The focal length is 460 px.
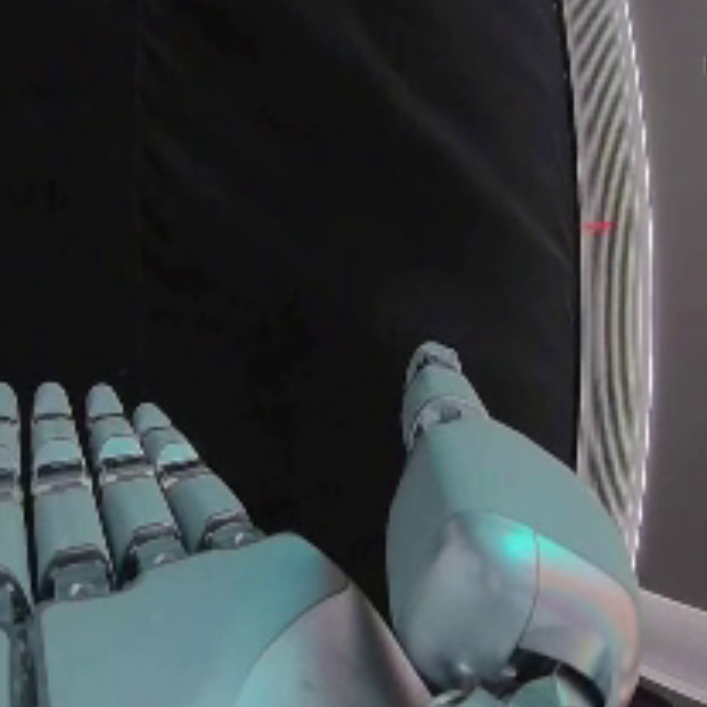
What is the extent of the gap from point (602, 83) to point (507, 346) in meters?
0.788

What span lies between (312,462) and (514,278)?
0.648 m

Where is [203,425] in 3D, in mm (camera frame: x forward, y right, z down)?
(635, -211, 85)

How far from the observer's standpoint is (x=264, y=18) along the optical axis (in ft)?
2.099

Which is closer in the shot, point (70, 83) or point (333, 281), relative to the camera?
point (70, 83)

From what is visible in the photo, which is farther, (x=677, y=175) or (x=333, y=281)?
(x=677, y=175)

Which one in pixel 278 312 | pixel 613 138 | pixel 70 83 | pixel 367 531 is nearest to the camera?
pixel 70 83

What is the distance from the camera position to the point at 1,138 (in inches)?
16.63

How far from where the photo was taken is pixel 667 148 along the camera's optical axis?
46.46 inches

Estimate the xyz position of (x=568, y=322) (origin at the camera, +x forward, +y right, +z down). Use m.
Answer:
(1.332, 0.648, -0.059)

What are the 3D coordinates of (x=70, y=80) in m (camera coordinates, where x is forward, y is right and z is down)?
(0.468, -0.355, -0.276)

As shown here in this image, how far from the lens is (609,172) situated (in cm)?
128.6

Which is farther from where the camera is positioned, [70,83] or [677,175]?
[677,175]

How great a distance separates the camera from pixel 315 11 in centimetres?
70.0

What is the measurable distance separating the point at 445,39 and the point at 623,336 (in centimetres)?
87.3

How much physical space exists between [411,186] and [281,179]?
0.292 m

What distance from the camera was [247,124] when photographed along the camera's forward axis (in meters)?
0.640

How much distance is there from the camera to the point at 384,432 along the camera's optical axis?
86.4cm

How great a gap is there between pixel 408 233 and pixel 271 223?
11.66 inches

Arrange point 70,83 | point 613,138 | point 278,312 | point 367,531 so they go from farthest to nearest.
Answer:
point 613,138, point 367,531, point 278,312, point 70,83

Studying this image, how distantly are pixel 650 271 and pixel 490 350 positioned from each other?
621mm

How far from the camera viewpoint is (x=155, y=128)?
0.552 metres

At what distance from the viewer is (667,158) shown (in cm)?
118.2
